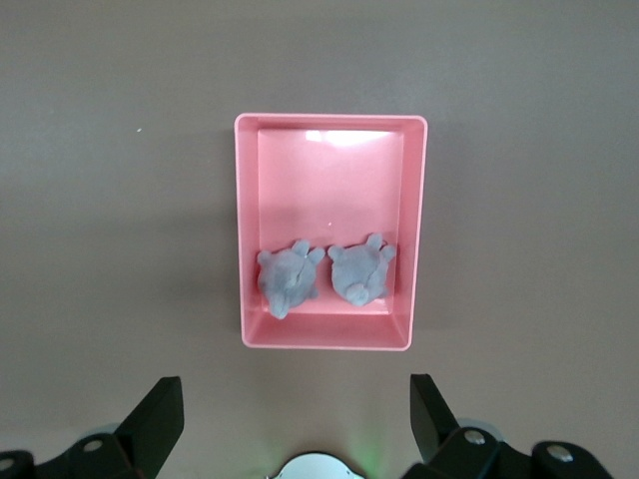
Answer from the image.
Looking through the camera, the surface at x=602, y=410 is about 0.676m away.
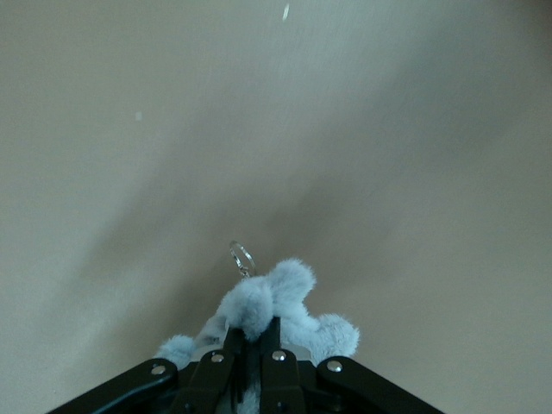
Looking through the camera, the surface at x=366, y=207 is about 0.265m away.
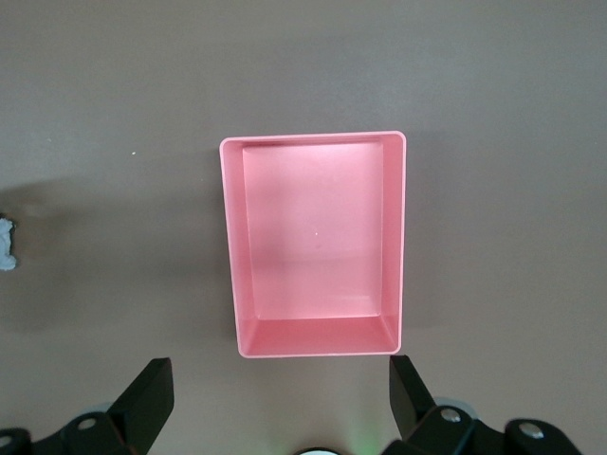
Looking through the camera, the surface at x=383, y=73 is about 0.540m away.
